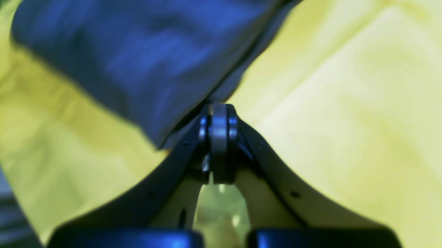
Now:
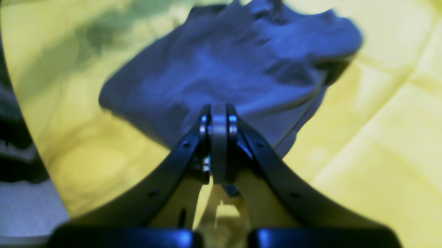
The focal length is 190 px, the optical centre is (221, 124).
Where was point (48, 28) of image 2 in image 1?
out of view
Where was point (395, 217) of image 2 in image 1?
[342, 169]
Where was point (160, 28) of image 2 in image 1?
out of view
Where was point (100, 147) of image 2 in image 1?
[20, 101]
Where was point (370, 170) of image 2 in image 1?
[322, 118]
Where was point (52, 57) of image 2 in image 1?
out of view
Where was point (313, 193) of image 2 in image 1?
on the gripper
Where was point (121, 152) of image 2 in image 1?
[44, 105]
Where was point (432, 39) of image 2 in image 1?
out of view
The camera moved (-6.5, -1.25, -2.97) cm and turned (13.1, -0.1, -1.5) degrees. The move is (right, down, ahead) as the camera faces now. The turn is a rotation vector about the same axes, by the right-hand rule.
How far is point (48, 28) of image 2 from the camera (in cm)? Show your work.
In image 1: out of view, so can't triangulate
Estimated depth ≈ 29.4 cm
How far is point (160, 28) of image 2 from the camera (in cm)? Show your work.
In image 1: out of view, so can't triangulate
Estimated depth ≈ 27.7 cm
